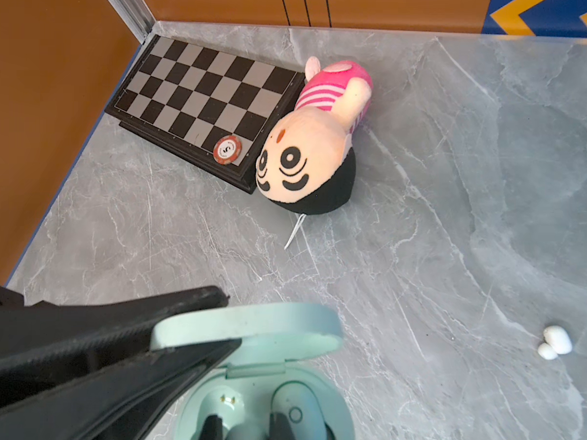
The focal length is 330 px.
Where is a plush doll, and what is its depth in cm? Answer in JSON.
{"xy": [307, 163], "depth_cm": 32.1}
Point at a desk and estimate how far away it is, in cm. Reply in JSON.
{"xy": [448, 213], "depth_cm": 34.4}
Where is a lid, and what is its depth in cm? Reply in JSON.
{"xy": [276, 323], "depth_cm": 8.7}
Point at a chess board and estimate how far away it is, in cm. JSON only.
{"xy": [196, 86], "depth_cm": 49.4}
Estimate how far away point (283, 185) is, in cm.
34.2
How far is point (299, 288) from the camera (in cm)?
37.8
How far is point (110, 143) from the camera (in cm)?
59.0
